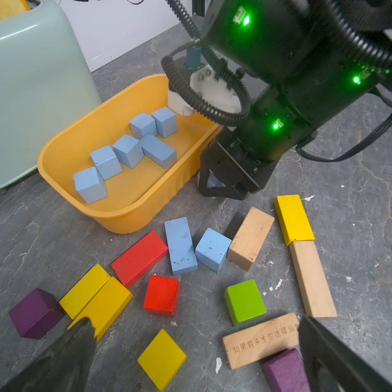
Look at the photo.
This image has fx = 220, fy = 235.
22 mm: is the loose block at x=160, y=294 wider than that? yep
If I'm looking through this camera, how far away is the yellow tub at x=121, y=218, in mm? 231 mm
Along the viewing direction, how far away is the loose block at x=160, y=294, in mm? 213 mm
